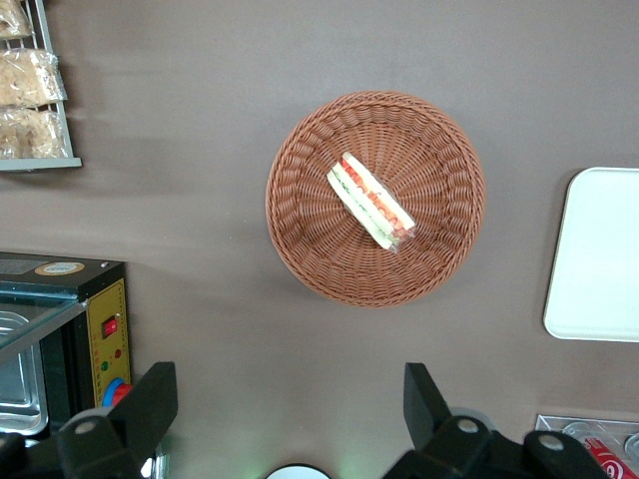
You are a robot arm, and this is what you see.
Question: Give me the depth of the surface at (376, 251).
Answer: 0.583 metres

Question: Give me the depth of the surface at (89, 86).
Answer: 0.556 metres

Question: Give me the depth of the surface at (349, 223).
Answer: 0.574 metres

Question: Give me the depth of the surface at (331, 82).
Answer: 0.538 metres

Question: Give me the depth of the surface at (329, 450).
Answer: 0.686 metres

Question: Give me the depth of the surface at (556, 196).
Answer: 0.560 metres

